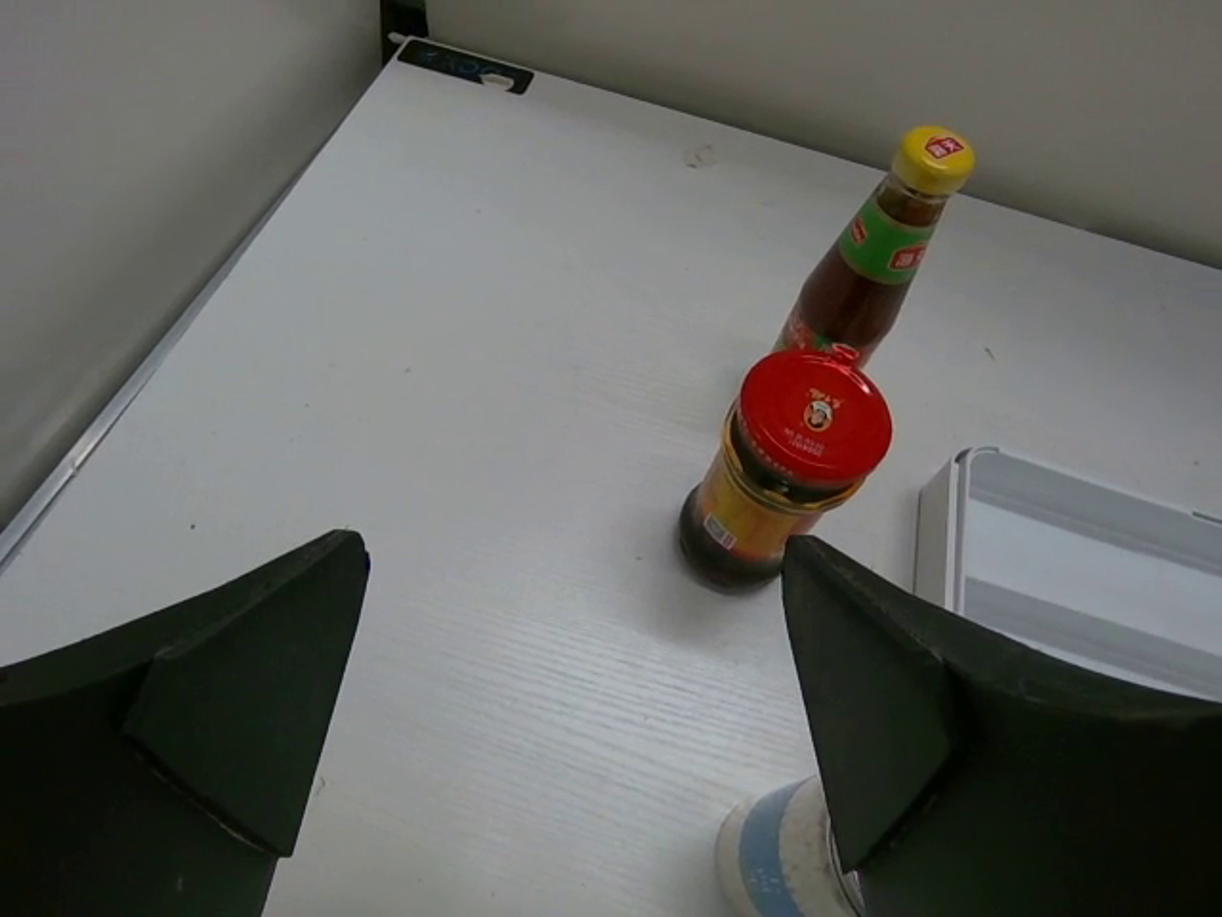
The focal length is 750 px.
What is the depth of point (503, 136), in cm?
58.5
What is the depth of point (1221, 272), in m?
0.604
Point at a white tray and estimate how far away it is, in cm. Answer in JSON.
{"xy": [1089, 572], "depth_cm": 43.7}
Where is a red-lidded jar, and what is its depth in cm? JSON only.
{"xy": [808, 421], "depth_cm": 30.7}
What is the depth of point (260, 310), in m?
0.473
